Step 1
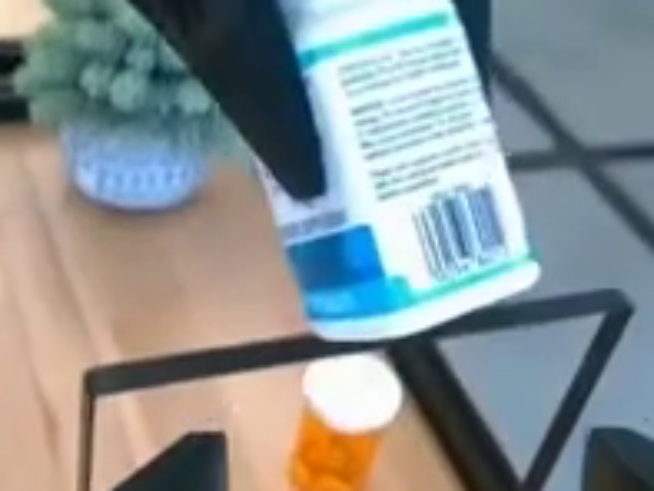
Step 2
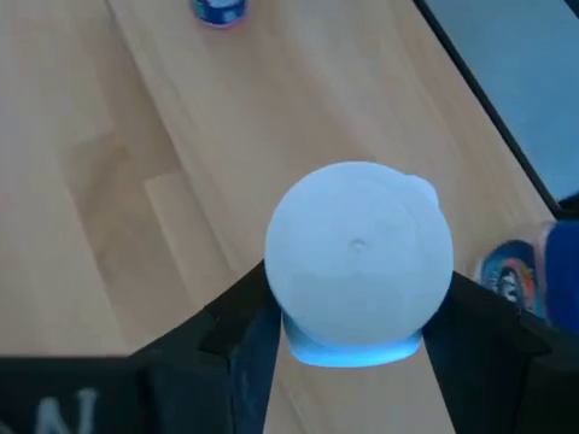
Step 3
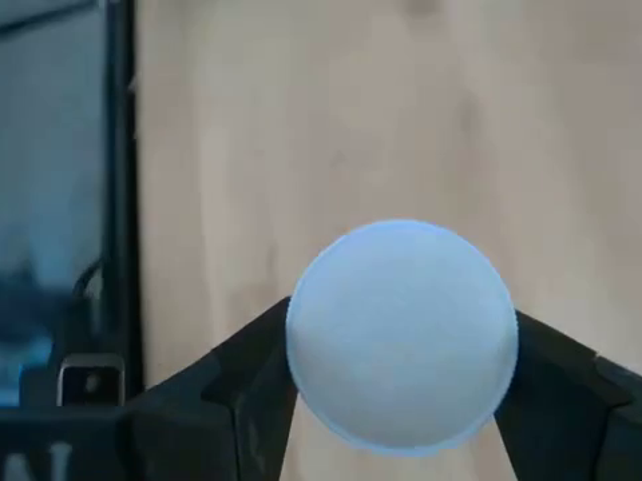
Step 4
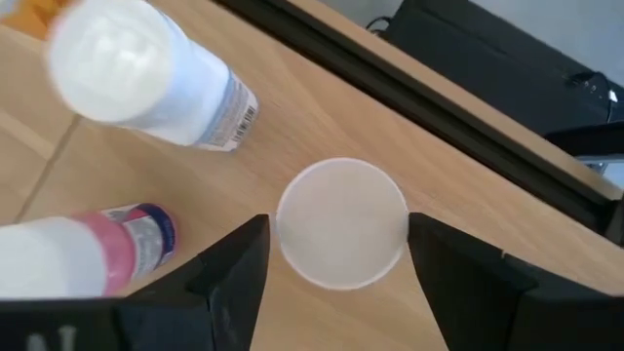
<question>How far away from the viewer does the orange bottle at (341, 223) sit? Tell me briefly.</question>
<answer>Close to 103mm.</answer>
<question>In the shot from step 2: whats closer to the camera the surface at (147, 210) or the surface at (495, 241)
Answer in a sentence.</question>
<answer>The closer one is the surface at (495, 241).</answer>
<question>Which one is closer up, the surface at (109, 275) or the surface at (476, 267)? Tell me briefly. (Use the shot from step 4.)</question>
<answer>Going with the surface at (476, 267).</answer>
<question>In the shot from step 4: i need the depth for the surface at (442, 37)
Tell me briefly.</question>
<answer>Approximately 513mm.</answer>
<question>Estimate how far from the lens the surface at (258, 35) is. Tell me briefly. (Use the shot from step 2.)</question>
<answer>Roughly 256mm from the viewpoint.</answer>
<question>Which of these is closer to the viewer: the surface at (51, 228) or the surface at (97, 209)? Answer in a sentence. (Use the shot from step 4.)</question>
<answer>The surface at (51, 228) is nearer.</answer>
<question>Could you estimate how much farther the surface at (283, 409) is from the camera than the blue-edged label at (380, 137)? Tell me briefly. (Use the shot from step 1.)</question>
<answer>About 355mm further away.</answer>
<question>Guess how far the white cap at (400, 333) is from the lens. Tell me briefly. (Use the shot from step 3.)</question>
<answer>82mm.</answer>
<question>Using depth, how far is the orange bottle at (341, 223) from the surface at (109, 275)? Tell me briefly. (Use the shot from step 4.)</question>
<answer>Roughly 90mm.</answer>
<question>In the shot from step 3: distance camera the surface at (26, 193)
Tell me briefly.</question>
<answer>335mm.</answer>
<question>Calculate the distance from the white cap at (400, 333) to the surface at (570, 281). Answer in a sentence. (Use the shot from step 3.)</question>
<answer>I get 187mm.</answer>
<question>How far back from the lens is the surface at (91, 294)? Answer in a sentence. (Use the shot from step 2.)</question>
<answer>It's about 252mm away.</answer>
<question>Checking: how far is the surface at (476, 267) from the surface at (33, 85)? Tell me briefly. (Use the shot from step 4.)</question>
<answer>Estimated: 291mm.</answer>
